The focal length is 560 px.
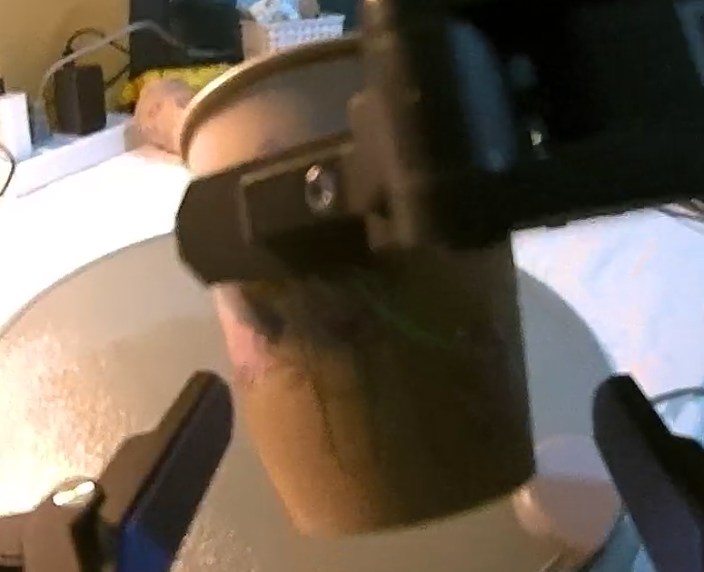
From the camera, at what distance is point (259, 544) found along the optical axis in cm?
16.8

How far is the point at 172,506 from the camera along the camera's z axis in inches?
3.46

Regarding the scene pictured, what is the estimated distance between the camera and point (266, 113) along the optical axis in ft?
0.295

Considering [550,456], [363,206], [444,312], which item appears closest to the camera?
[363,206]

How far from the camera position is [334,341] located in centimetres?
8.4

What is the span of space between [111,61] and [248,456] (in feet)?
1.659

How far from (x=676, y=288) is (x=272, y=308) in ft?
1.004

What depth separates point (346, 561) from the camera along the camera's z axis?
0.535 ft

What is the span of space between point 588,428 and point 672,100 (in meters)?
0.209

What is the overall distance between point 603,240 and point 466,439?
0.324 m

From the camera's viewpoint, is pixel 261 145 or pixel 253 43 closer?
pixel 261 145

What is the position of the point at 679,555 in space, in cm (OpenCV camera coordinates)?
(4.9, 4.3, 6.8)

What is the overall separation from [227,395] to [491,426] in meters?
0.056

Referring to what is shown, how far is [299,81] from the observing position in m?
0.088

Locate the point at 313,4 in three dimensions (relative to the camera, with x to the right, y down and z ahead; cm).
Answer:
(-5.0, -32.2, 58.1)

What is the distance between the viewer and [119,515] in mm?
75

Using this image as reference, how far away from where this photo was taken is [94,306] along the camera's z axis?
285 mm

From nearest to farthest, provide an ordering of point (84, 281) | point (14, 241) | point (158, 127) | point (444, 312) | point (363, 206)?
point (363, 206), point (444, 312), point (84, 281), point (14, 241), point (158, 127)

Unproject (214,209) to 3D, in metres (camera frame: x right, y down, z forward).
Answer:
(-0.021, -0.012, 0.084)

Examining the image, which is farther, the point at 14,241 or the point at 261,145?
the point at 14,241

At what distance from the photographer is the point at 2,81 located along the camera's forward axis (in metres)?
0.417

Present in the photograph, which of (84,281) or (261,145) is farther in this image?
(84,281)

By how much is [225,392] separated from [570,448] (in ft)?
0.437
